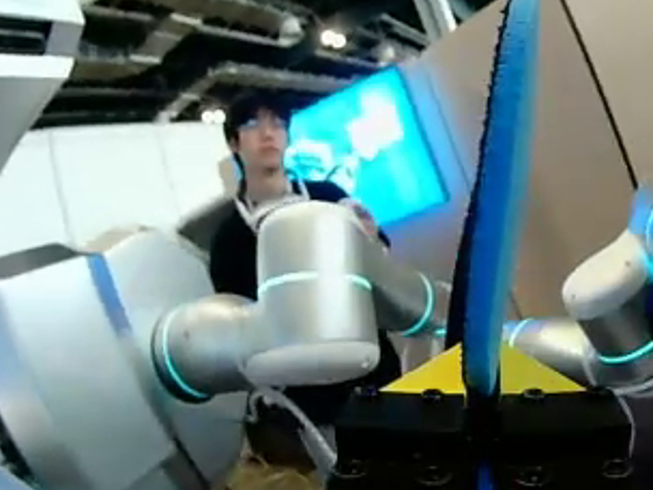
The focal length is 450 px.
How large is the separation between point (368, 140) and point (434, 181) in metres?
0.353

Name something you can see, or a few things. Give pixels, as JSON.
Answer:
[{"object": "insole", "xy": [497, 190]}]

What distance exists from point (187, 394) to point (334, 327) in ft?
0.860

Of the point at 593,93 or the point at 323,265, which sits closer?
the point at 323,265

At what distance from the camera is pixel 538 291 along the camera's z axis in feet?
5.882

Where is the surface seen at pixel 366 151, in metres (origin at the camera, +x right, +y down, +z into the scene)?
(0.173, -0.415, 1.993)

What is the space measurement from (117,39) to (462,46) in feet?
16.118

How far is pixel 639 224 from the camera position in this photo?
38.4 centimetres

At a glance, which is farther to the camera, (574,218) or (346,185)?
(346,185)

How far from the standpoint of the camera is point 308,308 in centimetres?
43.8

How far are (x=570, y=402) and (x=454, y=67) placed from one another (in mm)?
1977

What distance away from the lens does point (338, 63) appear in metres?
6.540

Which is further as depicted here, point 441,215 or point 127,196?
point 127,196

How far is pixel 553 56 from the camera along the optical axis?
1.383m

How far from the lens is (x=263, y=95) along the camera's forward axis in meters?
1.115

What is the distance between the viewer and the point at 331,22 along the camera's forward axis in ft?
18.778

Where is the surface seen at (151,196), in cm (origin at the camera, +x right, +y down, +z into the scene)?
(-135.1, -30.5, 325.2)

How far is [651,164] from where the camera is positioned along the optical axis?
127.7cm
